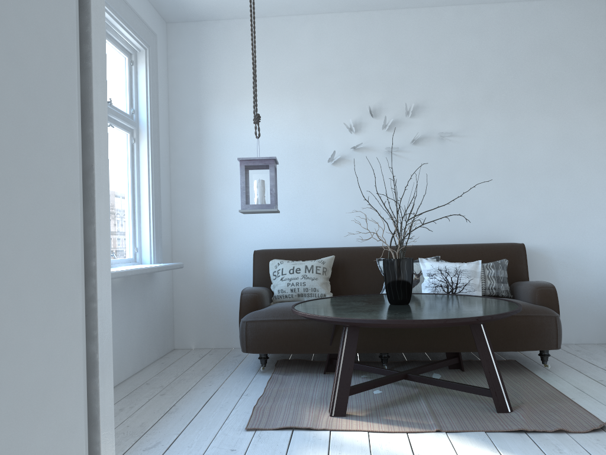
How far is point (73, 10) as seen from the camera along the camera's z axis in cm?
66

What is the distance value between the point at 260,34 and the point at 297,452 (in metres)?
3.49

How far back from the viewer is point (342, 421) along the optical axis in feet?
8.36

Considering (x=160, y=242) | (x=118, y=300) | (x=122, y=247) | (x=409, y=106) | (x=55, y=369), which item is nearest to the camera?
(x=55, y=369)

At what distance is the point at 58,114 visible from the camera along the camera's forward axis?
618mm

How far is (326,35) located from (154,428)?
336cm

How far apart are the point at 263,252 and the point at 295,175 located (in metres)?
0.73

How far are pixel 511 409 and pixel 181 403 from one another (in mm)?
1742

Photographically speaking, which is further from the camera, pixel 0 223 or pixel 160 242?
pixel 160 242

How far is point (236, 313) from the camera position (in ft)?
14.7

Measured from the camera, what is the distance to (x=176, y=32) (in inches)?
179

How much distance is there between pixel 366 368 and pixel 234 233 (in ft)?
5.82

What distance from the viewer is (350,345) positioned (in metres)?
2.70

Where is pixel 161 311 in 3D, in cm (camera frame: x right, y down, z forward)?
(-114, 60, 423)

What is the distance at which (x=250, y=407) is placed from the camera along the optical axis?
2.82m

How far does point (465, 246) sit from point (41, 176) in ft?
12.7

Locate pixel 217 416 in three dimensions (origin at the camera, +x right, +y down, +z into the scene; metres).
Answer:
(-0.44, 0.92, 2.69)

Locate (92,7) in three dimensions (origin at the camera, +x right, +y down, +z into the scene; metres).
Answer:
(-0.29, -0.31, 0.71)

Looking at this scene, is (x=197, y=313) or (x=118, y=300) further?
(x=197, y=313)

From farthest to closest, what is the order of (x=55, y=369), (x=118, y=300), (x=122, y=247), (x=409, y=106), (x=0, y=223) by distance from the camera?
(x=409, y=106)
(x=122, y=247)
(x=118, y=300)
(x=55, y=369)
(x=0, y=223)

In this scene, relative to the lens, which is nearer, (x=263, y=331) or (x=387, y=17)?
(x=263, y=331)

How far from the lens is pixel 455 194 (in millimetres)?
4337

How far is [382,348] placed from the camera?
3.40 meters
